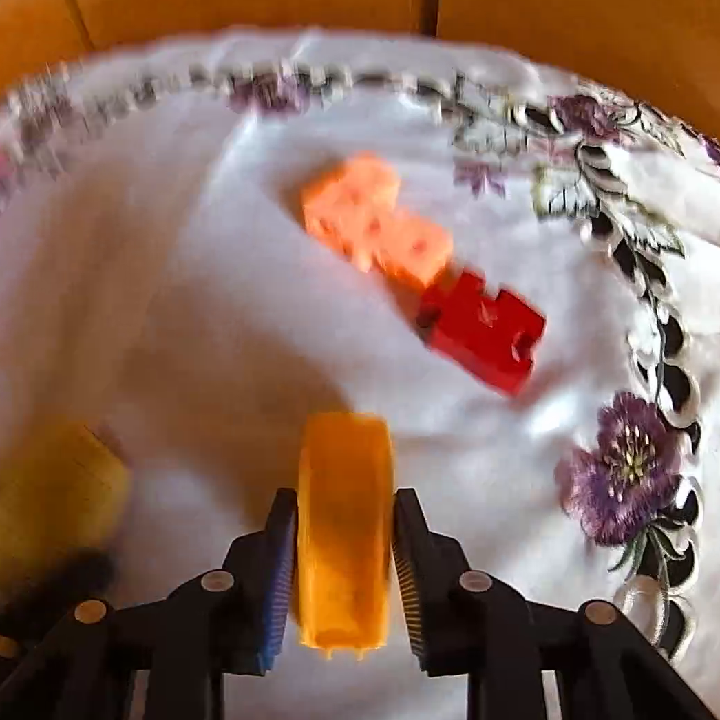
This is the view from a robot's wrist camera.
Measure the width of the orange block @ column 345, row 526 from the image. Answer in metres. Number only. 0.024
